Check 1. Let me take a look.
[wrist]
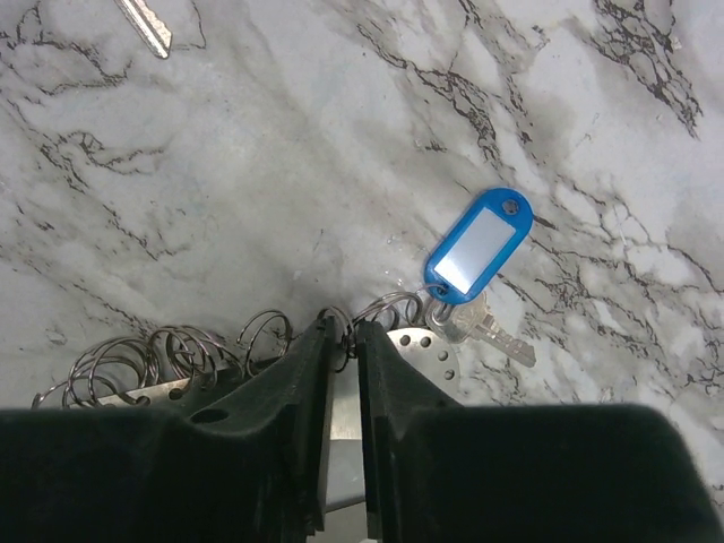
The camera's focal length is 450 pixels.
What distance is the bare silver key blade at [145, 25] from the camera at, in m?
0.136m
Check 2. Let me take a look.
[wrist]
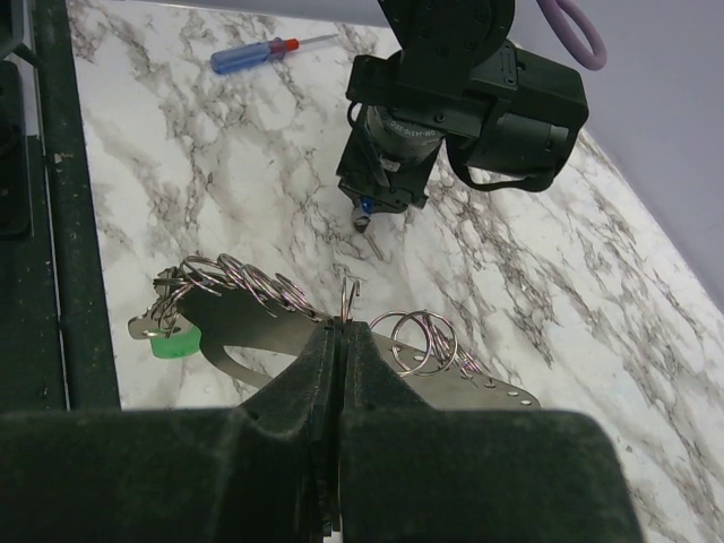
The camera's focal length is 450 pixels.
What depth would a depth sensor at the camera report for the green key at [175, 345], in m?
0.161m
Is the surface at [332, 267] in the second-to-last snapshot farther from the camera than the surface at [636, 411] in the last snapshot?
no
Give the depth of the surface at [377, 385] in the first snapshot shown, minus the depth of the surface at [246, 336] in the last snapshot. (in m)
-0.067m
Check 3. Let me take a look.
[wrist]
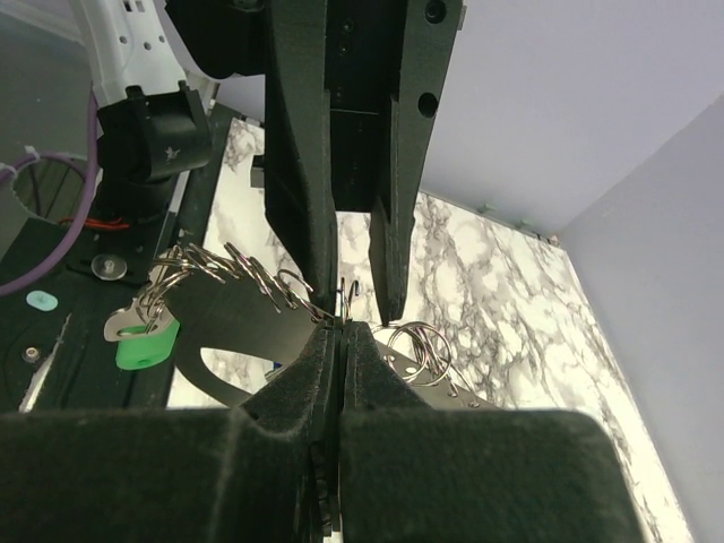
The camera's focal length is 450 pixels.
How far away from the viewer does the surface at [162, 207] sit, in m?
0.465m
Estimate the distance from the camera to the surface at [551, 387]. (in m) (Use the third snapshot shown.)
0.645m
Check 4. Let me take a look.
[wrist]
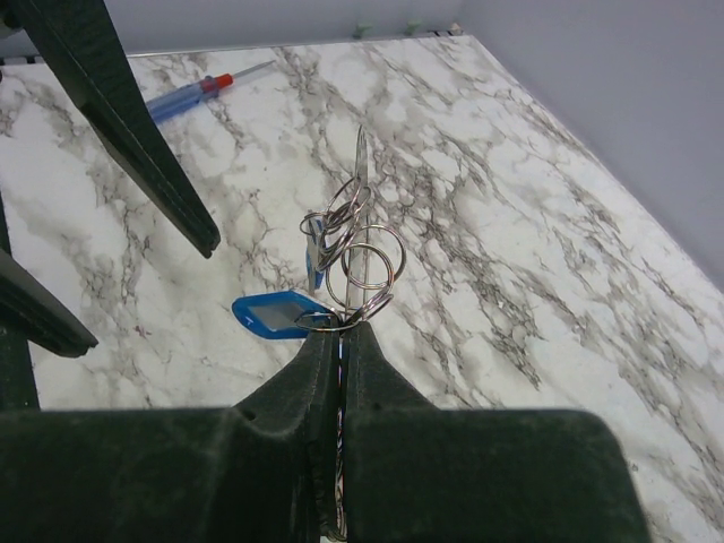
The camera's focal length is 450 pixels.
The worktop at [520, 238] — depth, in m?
0.516m
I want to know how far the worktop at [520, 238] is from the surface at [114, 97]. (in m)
0.477m
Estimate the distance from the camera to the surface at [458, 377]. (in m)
0.399m
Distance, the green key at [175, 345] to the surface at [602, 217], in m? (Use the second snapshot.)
0.606m
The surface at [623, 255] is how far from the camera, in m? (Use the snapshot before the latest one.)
0.824m
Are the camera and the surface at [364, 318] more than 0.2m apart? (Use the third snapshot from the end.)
yes
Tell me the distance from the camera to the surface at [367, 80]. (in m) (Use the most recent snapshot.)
0.618m
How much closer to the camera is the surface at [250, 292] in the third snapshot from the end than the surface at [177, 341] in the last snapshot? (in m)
0.210m
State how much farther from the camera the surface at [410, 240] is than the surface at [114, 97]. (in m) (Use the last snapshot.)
0.370m
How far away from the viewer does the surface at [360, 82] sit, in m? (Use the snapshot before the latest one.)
0.171m
